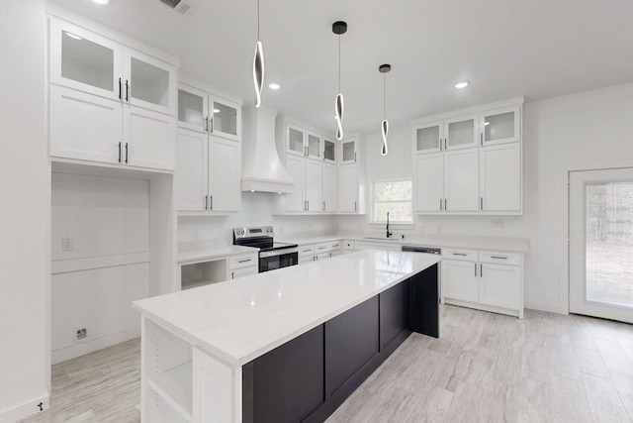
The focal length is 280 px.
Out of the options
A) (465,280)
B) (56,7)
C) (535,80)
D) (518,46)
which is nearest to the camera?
(56,7)

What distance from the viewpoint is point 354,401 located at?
6.86 ft

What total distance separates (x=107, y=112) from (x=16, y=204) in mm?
960

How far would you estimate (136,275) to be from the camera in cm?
313

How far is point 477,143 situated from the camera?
13.5 ft

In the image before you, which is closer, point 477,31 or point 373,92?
point 477,31

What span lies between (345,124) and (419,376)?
3938 mm

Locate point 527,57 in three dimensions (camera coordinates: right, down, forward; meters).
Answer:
(2.12, -1.54, 2.82)

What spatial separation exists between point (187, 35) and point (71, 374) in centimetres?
311

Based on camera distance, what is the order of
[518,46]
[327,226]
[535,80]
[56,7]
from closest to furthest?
[56,7] < [518,46] < [535,80] < [327,226]

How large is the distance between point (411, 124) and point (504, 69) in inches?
68.3

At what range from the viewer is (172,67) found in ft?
9.23

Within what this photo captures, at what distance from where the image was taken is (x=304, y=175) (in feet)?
16.1

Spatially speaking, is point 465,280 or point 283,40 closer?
point 283,40

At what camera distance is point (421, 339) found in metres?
3.08

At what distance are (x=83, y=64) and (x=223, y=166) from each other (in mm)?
1606

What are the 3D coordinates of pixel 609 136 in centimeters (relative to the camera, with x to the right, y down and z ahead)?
(372, -95, 357)

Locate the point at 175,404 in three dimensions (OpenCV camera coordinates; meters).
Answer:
(-0.65, 0.89, 1.30)

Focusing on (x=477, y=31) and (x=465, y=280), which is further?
(x=465, y=280)

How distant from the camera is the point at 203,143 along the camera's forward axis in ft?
11.1

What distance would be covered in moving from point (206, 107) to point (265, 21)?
1.49m

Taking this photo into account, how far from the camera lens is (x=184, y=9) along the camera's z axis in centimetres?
214

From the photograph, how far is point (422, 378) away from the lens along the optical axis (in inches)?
92.9
